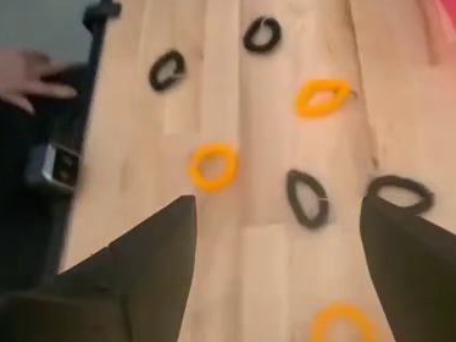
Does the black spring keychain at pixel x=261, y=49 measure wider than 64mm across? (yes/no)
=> No
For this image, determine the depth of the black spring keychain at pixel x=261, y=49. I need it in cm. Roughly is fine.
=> I'd say 47cm.
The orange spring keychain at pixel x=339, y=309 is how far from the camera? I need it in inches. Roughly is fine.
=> 13in.
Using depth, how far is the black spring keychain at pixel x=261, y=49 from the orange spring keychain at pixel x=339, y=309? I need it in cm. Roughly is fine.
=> That's roughly 30cm.
